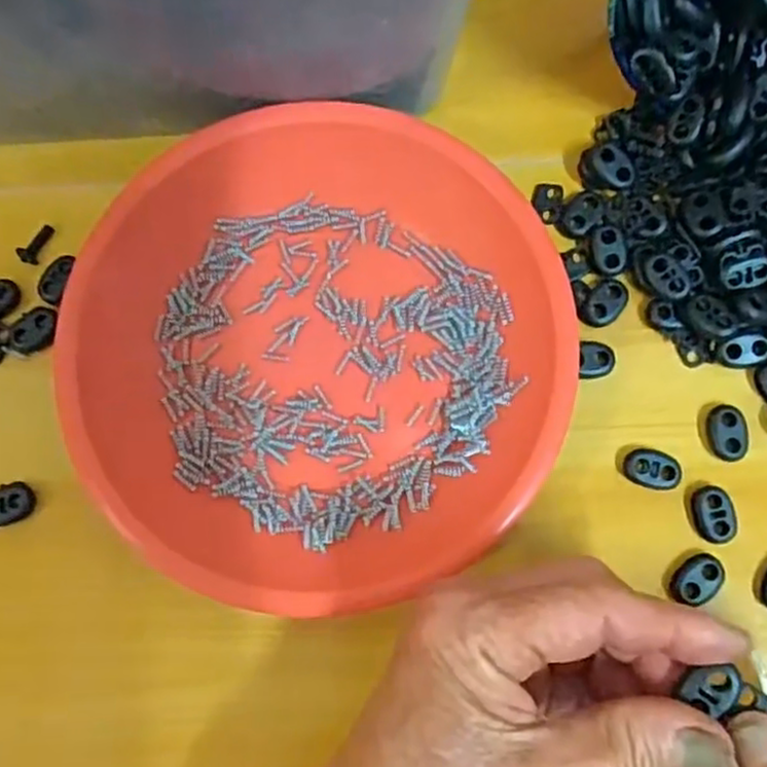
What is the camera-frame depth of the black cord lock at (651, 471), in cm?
28.9
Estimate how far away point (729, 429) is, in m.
0.286
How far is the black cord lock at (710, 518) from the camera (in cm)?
28.4
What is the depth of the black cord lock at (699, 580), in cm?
28.0
